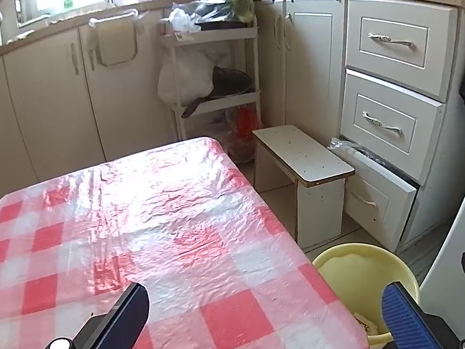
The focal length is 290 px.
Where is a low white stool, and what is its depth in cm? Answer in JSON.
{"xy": [318, 175], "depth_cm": 76.6}
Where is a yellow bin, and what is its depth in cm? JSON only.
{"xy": [358, 271], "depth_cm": 58.1}
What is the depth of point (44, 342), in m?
0.210
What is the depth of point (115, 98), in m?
1.049
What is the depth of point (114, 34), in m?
0.823
